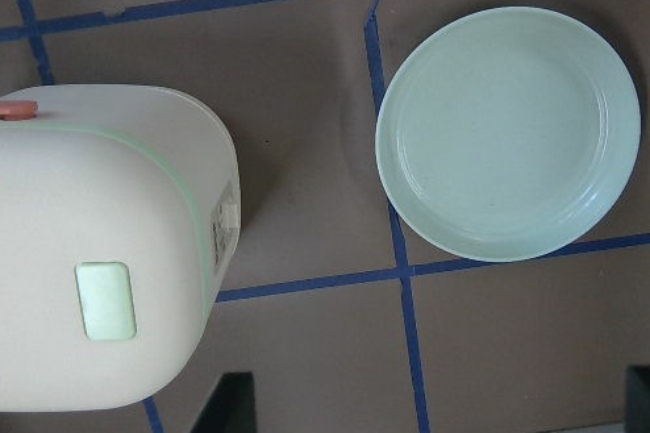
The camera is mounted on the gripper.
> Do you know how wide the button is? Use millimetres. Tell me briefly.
Just about 26 millimetres.
